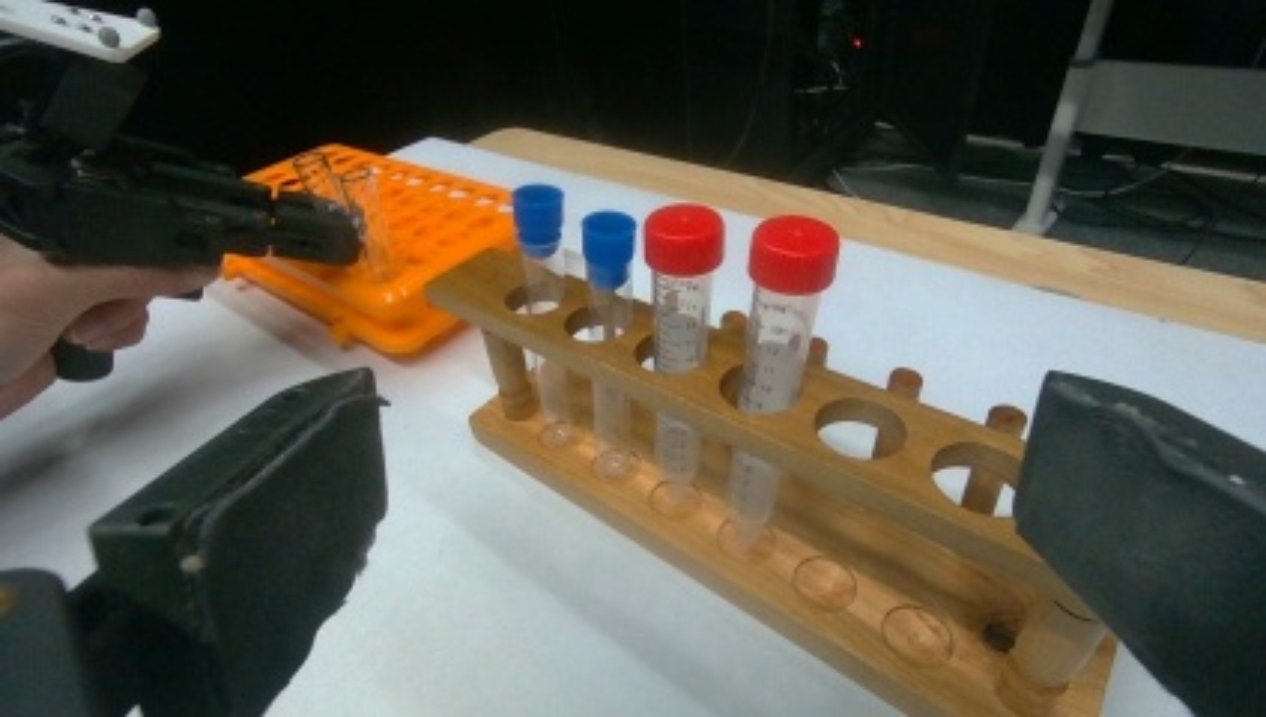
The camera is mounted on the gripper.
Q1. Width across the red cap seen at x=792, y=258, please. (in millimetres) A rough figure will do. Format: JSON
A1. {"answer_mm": 20}

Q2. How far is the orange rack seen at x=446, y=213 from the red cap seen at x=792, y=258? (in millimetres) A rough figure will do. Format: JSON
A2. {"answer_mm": 286}

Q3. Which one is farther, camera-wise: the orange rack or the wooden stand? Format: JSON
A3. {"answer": "orange rack"}

